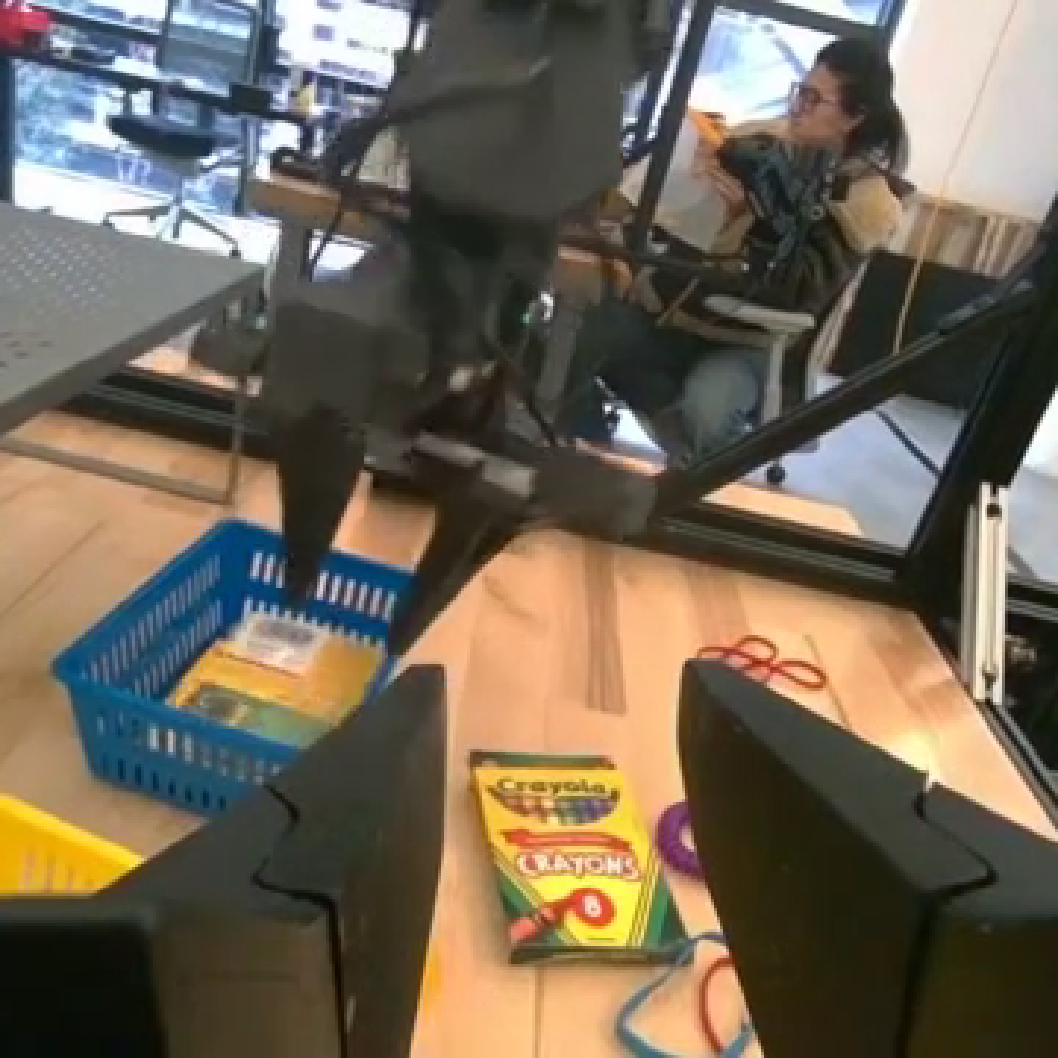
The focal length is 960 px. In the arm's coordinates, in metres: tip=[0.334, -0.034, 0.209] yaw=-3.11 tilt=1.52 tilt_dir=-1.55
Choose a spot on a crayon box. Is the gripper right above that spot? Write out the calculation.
Crayon box: pixel (583, 886)
Spot straight below the gripper: below the image
Error right in the image: about 0.071 m
Error up in the image: about 0.198 m
Image right, in the arm's axes = (cos(yaw), sin(yaw)) = (cos(-3.11), sin(-3.11)) = (-1.000, -0.032)
Image up, in the arm's axes = (-sin(yaw), cos(yaw)) = (0.032, -1.000)
Move = error right * image right + error up * image up = 0.071 * (-1.000, -0.032) + 0.198 * (0.032, -1.000) = (-0.065, -0.200) m
New position = tip + move = (0.334, -0.034) + (-0.065, -0.200) = (0.269, -0.234) m
Length of the move = sqrt((-0.065)^2 + (-0.200)^2) = 0.210 m
Lined up (within 0.02 m)? 0.210 >= 0.02, so no
